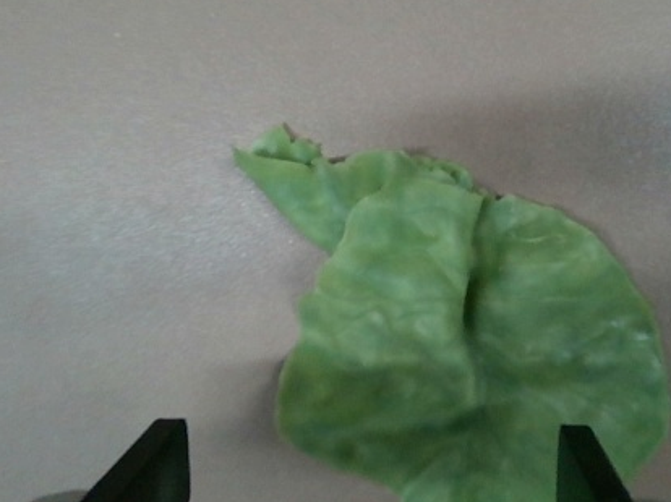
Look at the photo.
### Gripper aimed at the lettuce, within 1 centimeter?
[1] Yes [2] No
2

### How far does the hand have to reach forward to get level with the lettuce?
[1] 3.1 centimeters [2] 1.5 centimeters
2

